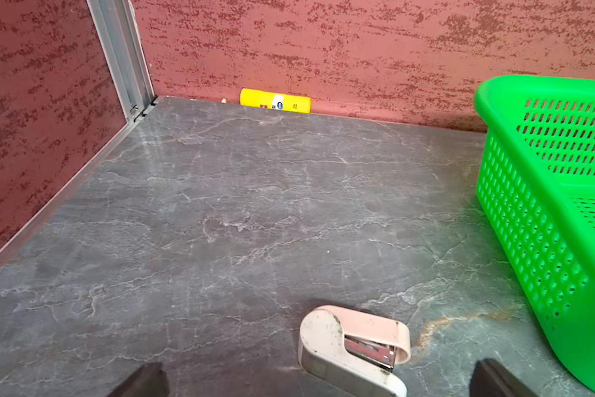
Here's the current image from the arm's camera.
- left/right shift for the yellow tube (millimeters; use signs: + is right): -57
- range to the stapler from gripper tips (millimeters): 87
- camera depth of the yellow tube (millimeters): 435
